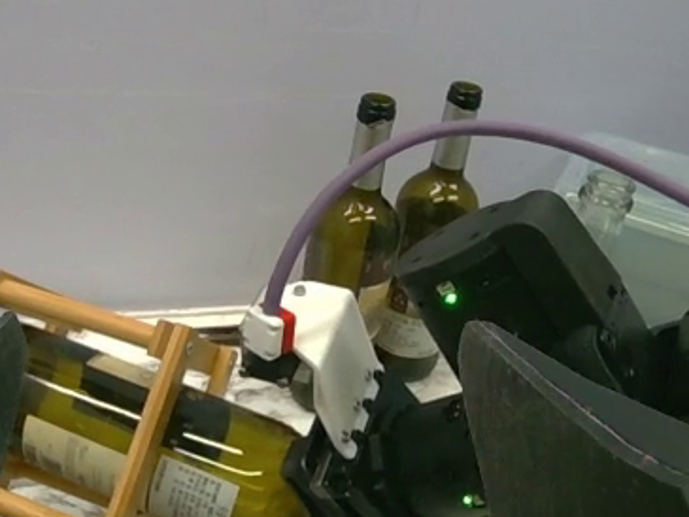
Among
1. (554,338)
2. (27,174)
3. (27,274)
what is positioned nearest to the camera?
(554,338)

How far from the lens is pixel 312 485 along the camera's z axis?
1.143ft

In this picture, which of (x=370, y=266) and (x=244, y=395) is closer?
(x=370, y=266)

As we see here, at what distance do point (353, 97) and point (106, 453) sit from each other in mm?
447

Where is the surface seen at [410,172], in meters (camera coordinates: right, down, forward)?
(0.068, -0.090, 0.786)

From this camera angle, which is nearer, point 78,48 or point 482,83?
point 78,48

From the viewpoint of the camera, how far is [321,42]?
68.3cm

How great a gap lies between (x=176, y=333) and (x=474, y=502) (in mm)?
164

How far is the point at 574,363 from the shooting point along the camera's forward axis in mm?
281

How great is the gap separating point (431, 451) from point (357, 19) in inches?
18.32

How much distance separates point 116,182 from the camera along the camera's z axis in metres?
0.69

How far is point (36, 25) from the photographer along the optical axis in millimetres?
592

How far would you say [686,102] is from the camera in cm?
85.4

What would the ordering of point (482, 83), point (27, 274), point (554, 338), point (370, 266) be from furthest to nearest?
1. point (482, 83)
2. point (27, 274)
3. point (370, 266)
4. point (554, 338)

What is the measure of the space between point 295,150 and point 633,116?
1.263 ft

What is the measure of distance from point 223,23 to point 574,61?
1.210ft

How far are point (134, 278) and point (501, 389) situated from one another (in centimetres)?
67.3

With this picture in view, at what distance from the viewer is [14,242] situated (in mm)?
690

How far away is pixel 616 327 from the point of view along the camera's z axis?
0.29m

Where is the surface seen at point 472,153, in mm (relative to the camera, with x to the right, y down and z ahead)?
(135, -112, 800)

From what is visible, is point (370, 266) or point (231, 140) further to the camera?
point (231, 140)

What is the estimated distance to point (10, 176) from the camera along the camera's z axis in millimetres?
654

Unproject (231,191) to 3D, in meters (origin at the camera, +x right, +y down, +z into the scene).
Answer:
(-0.114, -0.067, 0.735)
